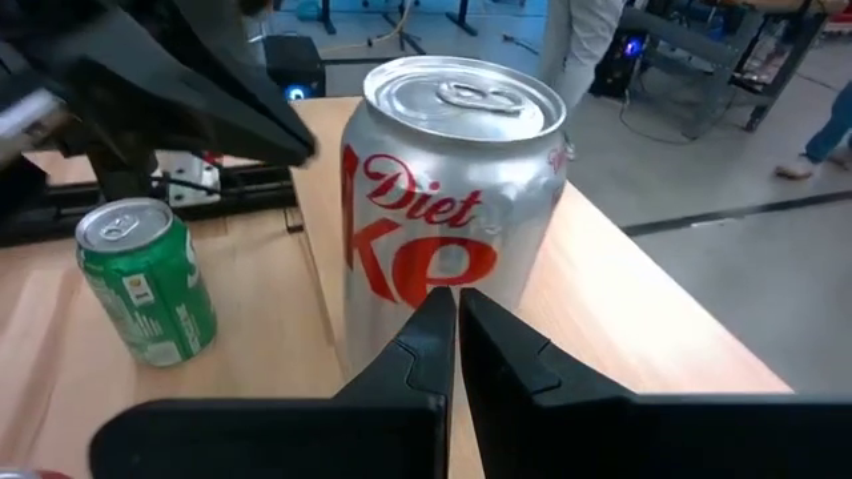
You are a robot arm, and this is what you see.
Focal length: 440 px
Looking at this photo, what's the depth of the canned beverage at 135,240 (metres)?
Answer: Close to 0.269 m.
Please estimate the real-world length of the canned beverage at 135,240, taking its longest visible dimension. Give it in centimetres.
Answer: Around 12.6 cm long.
